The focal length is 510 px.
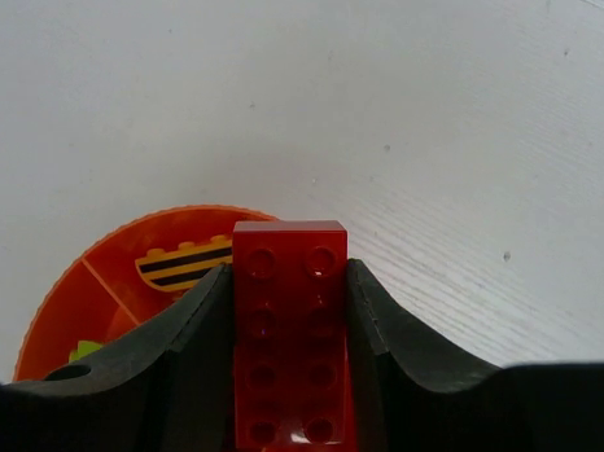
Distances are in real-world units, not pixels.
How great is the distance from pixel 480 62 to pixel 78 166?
0.256m

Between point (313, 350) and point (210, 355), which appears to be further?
point (313, 350)

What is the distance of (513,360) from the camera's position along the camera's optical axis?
11.07 inches

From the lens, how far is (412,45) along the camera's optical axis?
1.032ft

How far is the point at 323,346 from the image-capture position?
0.145 m

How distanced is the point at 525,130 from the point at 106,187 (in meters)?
0.255

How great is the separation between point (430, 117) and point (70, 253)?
0.758ft

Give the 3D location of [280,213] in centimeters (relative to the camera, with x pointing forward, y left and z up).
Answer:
(30.3, 1.3, 0.8)

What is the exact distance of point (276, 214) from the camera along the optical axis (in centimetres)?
30.2

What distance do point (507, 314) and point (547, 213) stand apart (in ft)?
0.208

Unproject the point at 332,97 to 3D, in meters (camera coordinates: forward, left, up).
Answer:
(0.313, -0.019, 0.079)

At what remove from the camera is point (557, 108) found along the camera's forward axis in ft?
0.992

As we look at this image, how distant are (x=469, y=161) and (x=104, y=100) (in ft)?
0.752

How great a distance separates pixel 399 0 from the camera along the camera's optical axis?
32.1 centimetres

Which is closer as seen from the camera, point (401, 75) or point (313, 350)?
point (313, 350)

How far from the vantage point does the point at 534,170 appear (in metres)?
0.297

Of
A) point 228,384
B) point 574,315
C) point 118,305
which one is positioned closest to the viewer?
point 228,384

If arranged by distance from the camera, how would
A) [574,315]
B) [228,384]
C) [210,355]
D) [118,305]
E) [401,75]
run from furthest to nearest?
[401,75] > [574,315] > [118,305] > [228,384] > [210,355]

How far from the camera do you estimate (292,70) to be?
0.317 meters

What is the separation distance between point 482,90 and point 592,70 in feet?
0.226

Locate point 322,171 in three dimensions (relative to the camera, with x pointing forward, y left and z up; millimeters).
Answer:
(305, -12, 33)

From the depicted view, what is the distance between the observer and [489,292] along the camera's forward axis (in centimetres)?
28.8

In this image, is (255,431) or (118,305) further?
(118,305)
